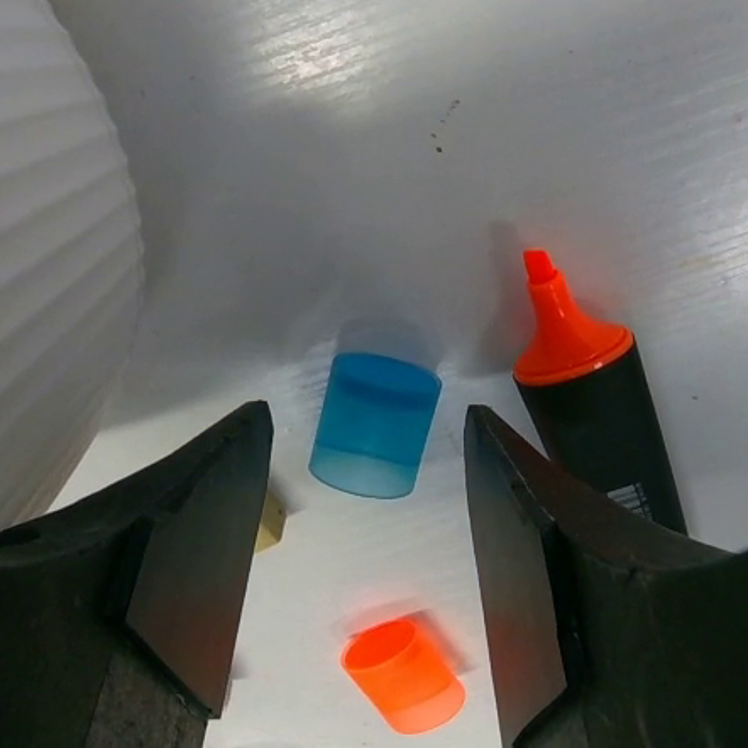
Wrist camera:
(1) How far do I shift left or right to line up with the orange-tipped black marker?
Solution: Right by 4.6 centimeters
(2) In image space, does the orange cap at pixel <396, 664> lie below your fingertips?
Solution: Yes
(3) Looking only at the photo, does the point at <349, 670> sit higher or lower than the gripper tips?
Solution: Lower
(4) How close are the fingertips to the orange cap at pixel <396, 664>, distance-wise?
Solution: 8.7 centimeters
